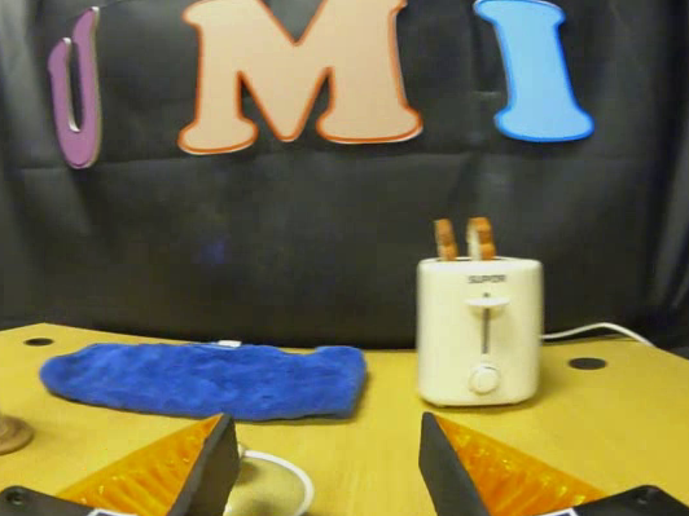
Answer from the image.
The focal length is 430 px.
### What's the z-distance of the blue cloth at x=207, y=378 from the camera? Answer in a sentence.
The estimated depth of the blue cloth at x=207, y=378 from the camera is 18.2 in.

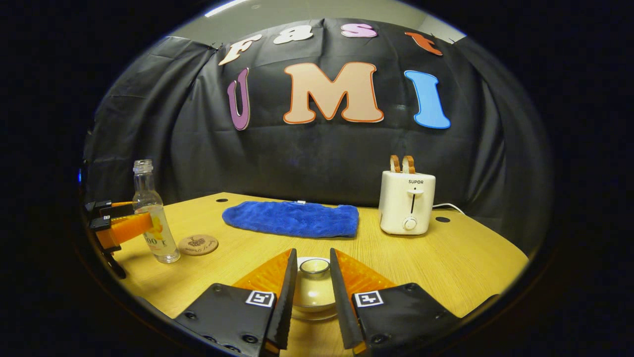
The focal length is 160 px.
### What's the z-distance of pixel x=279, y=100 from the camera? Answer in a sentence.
The estimated depth of pixel x=279, y=100 from the camera is 24.2 in.

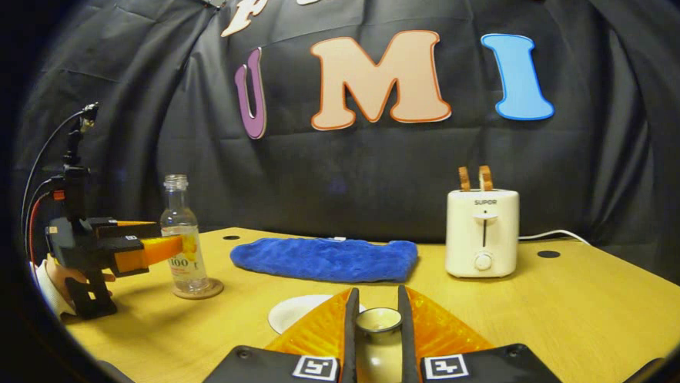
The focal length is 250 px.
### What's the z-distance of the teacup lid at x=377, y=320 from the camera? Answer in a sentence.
The estimated depth of the teacup lid at x=377, y=320 from the camera is 4.4 in.

